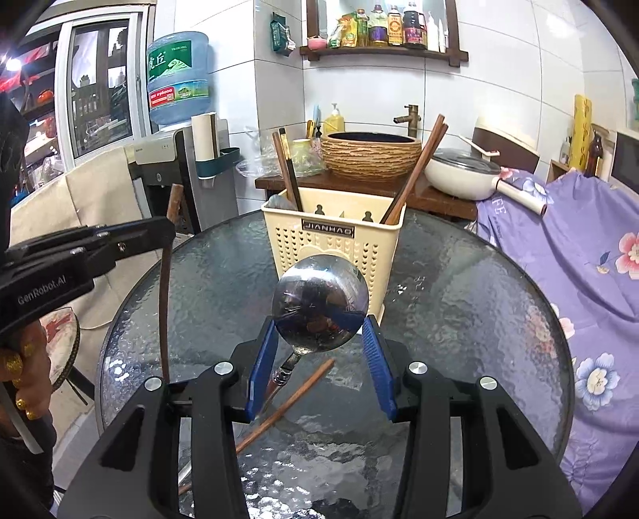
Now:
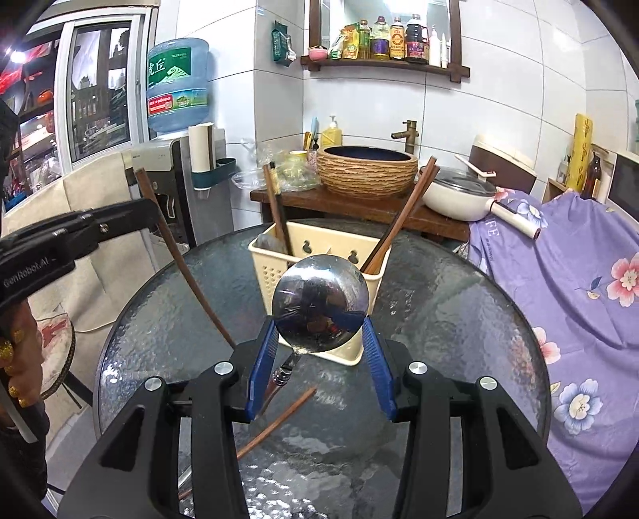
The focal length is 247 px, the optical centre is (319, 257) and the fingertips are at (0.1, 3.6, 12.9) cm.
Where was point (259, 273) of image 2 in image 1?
[272, 235]
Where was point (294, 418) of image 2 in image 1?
[309, 395]
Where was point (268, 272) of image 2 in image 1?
[281, 234]
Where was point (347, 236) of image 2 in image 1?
[361, 197]
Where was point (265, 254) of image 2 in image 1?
[279, 212]
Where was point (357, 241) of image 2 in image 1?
[371, 201]
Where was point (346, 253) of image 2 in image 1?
[360, 215]
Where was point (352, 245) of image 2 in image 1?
[366, 206]
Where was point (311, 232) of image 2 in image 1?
[324, 195]
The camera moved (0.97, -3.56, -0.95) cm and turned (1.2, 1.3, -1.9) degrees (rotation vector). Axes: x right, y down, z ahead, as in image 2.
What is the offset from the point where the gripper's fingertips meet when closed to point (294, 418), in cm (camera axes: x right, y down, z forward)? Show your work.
Same point in image 1: (309, 395)
Lens distortion: too large to triangulate
Estimated depth ≈ 24.1 cm
Right of the camera ≈ -2.9 cm
Down from the camera ≈ 18.7 cm
Offset = (right, down, depth) − fingertips = (-2.9, 18.7, 24.1) − (0.1, 3.6, 12.9) = (-3.0, 15.1, 11.2) cm
Would the fingertips close on that exact spot? no
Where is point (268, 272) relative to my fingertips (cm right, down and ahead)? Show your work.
Same point in image 1: (281, 234)
Lens distortion: small
With the camera's turn undone = (281, 234) rotated by (-1.2, -1.3, 1.9) degrees = (276, 238)
Disparity in y = 238 − 272 = -34 px
Pixels from centre = 238 − 257 = -19 px
Depth = (focal length × move down − pixels from centre × move ahead) ÷ disparity = (247 × (-3.56) − (-19) × (-0.95)) ÷ (-34) = (-879.32 − 18.05) ÷ (-34) = -897.37 ÷ (-34) = 26.4 cm
Right of the camera = (x − centre x) × depth ÷ focal length = (268 − 319) × 26.4 ÷ 247 = -5.5 cm
Down from the camera = (y − centre y) × depth ÷ focal length = (272 − 257) × 26.4 ÷ 247 = 1.6 cm
Offset = (right, down, depth) − fingertips = (-5.5, 1.6, 26.4) − (0.1, 3.6, 12.9) = (-5.6, -2.0, 13.5) cm
Would the fingertips close on that exact spot? no
